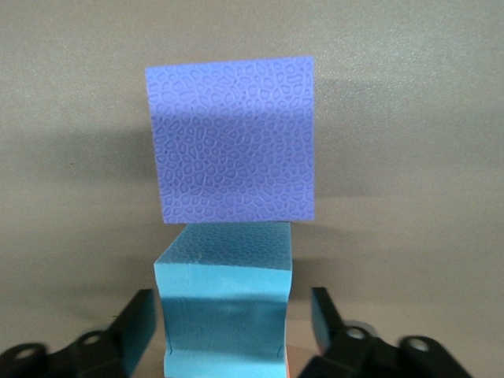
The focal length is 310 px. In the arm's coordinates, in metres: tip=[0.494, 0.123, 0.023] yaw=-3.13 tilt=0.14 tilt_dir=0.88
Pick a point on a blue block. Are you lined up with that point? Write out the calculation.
Blue block: at (225, 303)
Spot straight below the gripper: (233, 301)
Error right in the image ≈ 0.002 m
Error up in the image ≈ 0.024 m
Image right, in the arm's axes = (cos(yaw), sin(yaw)) = (cos(-3.13), sin(-3.13)) = (-1.000, -0.012)
Image up, in the arm's axes = (-sin(yaw), cos(yaw)) = (0.012, -1.000)
Move = error right × image right + error up × image up = 0.002 × (-1.000, -0.012) + 0.024 × (0.012, -1.000) = (-0.002, -0.024) m
New position = tip + move = (0.494, 0.123) + (-0.002, -0.024) = (0.492, 0.099) m
Distance to move = √((-0.002)² + (-0.024)²) = 0.024 m
Lined up (within 0.02 m)? 0.024 ≥ 0.02, so no
